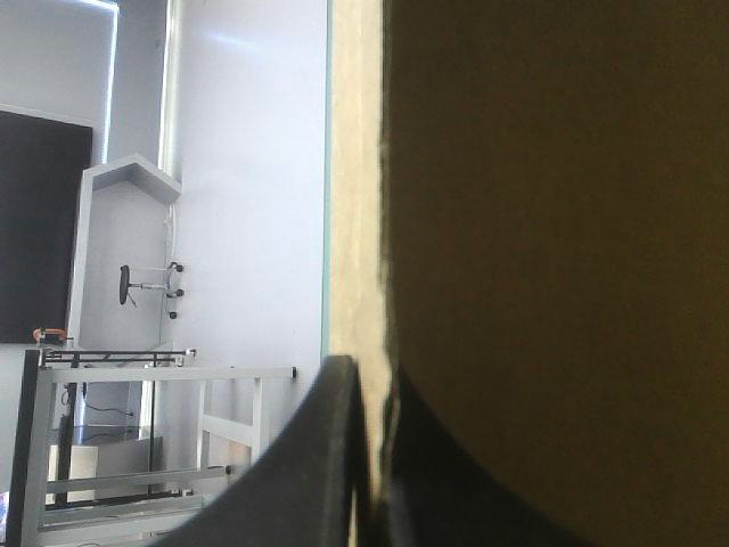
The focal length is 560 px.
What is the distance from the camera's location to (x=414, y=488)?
70mm

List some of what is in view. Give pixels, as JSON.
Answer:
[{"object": "board", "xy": [547, 228]}]

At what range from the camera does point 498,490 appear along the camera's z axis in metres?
0.070

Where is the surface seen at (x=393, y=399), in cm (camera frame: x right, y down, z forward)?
(0.6, 2.5, 9.3)

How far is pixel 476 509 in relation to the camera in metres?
0.065

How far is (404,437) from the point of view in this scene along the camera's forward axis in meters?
0.083

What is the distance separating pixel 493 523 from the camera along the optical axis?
2.44 inches

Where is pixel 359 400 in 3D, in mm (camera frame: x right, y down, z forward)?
(0, 28, 103)

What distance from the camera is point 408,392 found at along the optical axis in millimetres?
96

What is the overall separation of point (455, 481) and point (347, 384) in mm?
33

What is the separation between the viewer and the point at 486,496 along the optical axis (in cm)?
6.8

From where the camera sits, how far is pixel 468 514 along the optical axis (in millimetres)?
64
